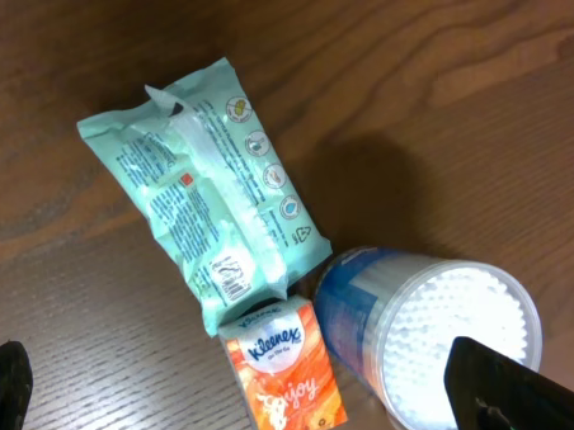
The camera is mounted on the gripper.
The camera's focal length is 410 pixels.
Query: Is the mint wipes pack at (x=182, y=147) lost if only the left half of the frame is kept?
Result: no
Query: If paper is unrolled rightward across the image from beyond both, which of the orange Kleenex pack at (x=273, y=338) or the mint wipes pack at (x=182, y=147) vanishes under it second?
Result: the orange Kleenex pack
